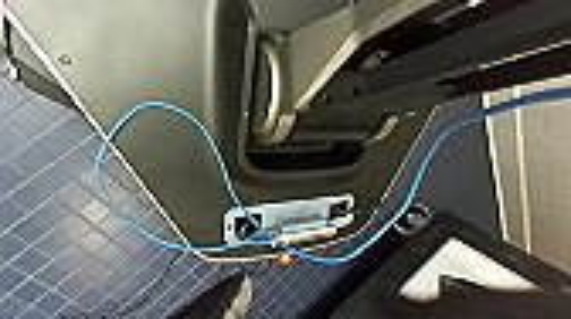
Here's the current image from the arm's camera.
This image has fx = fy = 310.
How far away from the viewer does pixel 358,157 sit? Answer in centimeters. Measured from the camera, pixel 358,157 is 45.3 cm away.
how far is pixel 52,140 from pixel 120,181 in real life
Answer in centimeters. Pixel 120,181 and pixel 52,140 sit about 13.9 cm from each other.
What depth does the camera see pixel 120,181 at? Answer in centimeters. Pixel 120,181 has a depth from the camera of 63.5 cm.
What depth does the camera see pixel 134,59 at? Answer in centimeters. The z-distance from the camera to pixel 134,59 is 32.5 cm.
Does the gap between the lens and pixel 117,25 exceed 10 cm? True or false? True
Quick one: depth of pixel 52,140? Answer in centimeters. Pixel 52,140 sits 55.8 cm from the camera.
